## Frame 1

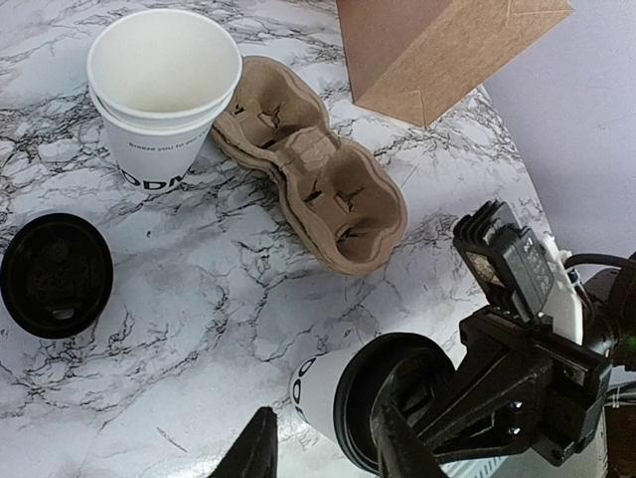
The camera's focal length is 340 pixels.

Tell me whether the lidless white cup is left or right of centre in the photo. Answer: left
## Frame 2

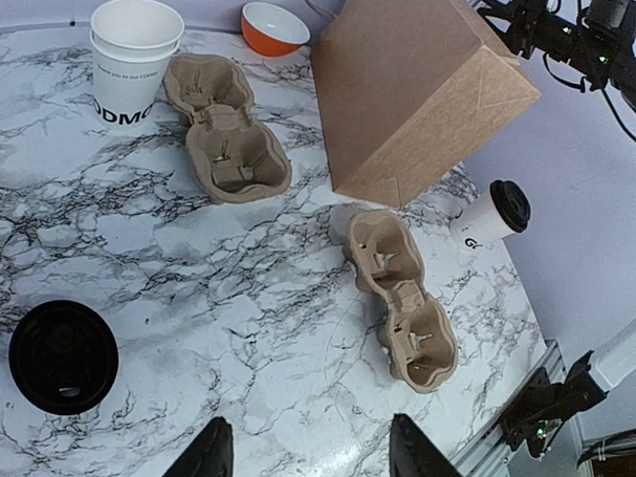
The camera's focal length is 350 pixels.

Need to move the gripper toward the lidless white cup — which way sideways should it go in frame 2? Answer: left
